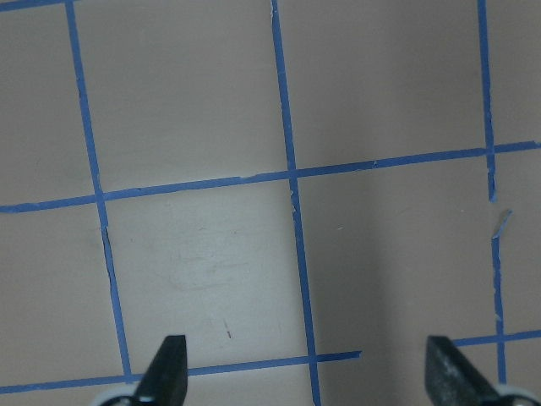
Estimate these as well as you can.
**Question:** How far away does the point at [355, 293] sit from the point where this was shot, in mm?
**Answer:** 499 millimetres.

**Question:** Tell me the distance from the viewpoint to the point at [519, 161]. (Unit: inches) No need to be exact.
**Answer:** 19 inches.

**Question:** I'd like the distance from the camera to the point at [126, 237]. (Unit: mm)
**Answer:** 495 millimetres.

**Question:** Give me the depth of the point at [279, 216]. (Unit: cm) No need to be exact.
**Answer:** 49 centimetres.

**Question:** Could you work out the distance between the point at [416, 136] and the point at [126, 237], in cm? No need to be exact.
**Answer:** 38 centimetres.

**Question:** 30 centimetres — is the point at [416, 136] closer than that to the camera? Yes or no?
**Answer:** No.

